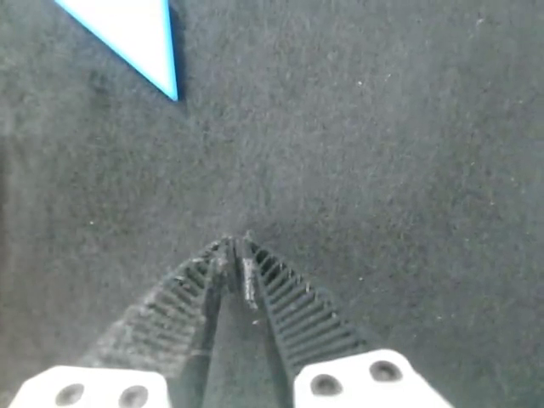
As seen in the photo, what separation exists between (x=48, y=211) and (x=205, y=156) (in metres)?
0.06

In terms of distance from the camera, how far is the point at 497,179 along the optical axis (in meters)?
0.14

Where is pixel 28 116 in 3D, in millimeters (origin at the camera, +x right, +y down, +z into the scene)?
(-79, -27, 128)

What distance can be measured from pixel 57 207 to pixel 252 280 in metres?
0.07

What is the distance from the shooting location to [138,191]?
0.13 metres

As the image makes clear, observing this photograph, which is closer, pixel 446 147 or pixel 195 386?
pixel 195 386

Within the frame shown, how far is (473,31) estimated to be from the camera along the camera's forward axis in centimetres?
13.9

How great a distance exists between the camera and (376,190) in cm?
13.7

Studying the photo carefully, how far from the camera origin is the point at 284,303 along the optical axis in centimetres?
9.7

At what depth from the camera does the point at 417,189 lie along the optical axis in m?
0.14

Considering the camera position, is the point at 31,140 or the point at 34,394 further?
the point at 31,140

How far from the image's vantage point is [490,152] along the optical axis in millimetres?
140

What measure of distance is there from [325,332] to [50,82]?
116mm

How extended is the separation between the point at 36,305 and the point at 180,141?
0.238 feet

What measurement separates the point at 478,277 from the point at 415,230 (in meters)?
0.03

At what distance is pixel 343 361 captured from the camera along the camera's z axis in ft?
0.26

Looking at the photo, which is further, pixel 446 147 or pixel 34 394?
pixel 446 147

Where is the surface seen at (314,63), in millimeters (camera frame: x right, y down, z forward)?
(16, -47, 135)

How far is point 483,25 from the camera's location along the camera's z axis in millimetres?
139

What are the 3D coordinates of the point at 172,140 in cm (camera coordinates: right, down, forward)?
(-3.2, -2.0, 13.1)

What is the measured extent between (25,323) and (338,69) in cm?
13.7
